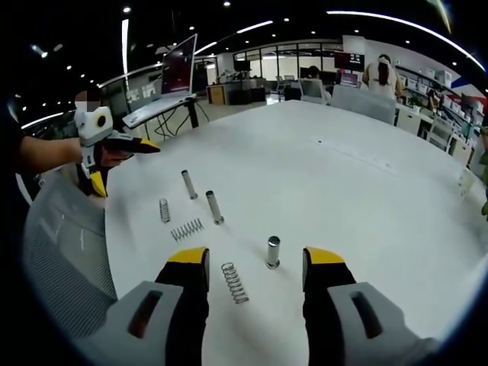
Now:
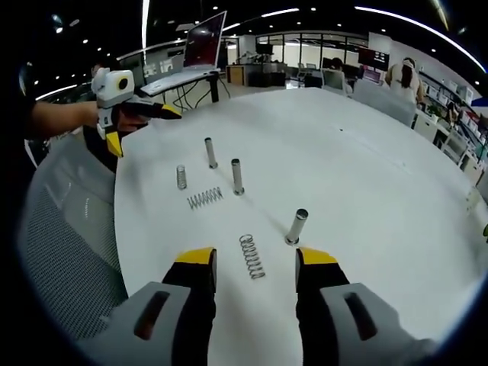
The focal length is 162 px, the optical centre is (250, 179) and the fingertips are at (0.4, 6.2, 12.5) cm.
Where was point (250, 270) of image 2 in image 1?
[233, 295]
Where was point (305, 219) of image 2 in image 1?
[278, 245]
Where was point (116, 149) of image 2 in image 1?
[100, 189]
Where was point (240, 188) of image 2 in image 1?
[219, 217]
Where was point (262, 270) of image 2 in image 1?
[245, 295]
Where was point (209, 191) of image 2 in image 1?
[190, 223]
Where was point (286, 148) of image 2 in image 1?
[264, 170]
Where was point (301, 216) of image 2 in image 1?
[274, 244]
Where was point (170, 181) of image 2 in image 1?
[154, 214]
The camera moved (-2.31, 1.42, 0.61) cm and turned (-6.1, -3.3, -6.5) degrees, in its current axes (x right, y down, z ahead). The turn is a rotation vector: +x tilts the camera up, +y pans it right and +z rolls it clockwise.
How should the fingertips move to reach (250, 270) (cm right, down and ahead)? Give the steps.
In image 1: (233, 295)
Lens distortion: too large to triangulate
Depth ≈ 15.6 cm
Right of the camera ≈ -0.1 cm
Down from the camera ≈ 9.8 cm
From the fingertips = (right, down, depth) − fingertips = (-0.1, 9.8, 15.6) − (0.4, 6.2, 12.5) = (-0.5, 3.6, 3.1) cm
Would closing now pinch that exact spot? no
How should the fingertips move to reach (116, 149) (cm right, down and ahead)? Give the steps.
In image 1: (100, 189)
Lens distortion: too large to triangulate
Depth ≈ 16.2 cm
Right of the camera ≈ -18.5 cm
Down from the camera ≈ -4.2 cm
From the fingertips = (right, down, depth) − fingertips = (-18.5, -4.2, 16.2) − (0.4, 6.2, 12.5) = (-18.9, -10.4, 3.7) cm
Would closing now pinch that exact spot? no
